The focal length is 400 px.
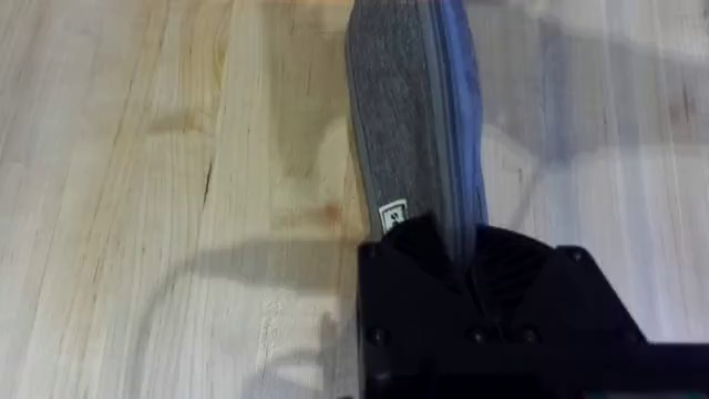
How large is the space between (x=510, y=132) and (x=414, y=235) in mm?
164

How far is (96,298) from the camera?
0.250 metres

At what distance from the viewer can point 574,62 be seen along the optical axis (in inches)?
11.87

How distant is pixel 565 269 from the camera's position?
129mm

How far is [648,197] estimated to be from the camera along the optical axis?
278 millimetres

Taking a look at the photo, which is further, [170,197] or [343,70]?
[343,70]

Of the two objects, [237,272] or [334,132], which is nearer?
[237,272]

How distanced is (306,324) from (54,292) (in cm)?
15.7

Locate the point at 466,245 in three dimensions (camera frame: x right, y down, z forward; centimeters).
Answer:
(4.5, 1.6, 15.6)

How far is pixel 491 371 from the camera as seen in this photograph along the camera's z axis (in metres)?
0.090

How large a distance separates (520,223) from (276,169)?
6.61 inches

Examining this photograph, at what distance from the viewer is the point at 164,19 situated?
0.298 metres

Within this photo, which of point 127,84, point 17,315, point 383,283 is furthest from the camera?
point 127,84

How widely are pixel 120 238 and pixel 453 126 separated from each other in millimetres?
219

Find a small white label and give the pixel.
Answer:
(390,216)

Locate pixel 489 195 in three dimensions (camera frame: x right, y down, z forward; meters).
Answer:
(0.094, -0.006, 0.274)

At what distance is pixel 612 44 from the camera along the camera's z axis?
0.307 metres

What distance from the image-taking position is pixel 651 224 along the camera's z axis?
0.273m

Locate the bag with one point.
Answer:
[410,111]
